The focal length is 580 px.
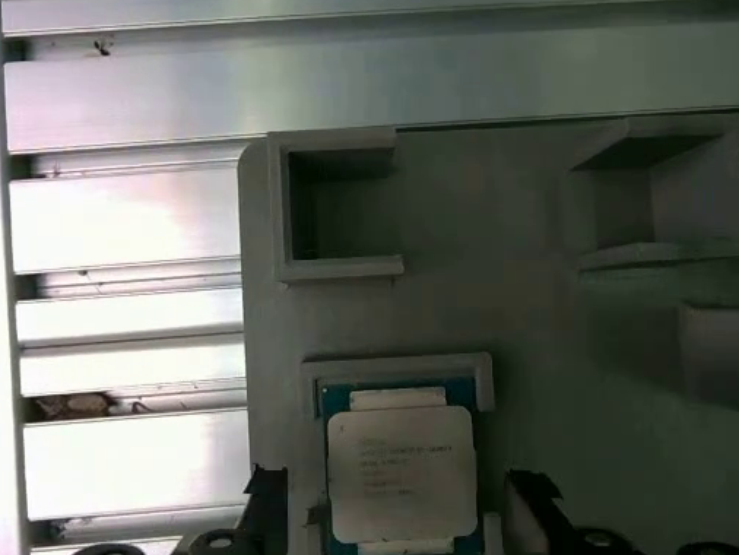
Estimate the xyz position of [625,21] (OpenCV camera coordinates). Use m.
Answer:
(0.089, -0.089, 0.200)

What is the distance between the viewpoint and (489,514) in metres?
0.173

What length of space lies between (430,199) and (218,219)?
0.227 feet

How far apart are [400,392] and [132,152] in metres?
0.118

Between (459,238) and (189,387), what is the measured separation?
100 millimetres

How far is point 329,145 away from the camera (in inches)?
5.87

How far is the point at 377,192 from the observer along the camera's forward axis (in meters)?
0.187

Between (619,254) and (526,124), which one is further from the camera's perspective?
(526,124)

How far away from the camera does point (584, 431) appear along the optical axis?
0.188m

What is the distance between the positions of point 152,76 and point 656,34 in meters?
0.172

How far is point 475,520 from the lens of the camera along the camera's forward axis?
6.73 inches

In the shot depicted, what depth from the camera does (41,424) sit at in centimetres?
18.6

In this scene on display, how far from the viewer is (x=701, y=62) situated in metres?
0.198

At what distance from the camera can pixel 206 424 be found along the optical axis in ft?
0.614

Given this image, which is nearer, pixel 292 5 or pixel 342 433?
pixel 342 433

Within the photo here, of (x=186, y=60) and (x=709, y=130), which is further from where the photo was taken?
(x=186, y=60)

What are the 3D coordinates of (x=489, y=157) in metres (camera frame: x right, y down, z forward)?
(0.039, -0.039, 0.189)

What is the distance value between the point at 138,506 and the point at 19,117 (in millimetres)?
133

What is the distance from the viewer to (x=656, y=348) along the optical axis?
18.9cm

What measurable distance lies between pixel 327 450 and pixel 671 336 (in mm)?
117

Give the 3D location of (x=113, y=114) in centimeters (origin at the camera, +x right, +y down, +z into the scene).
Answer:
(-8.5, -5.4, 18.9)
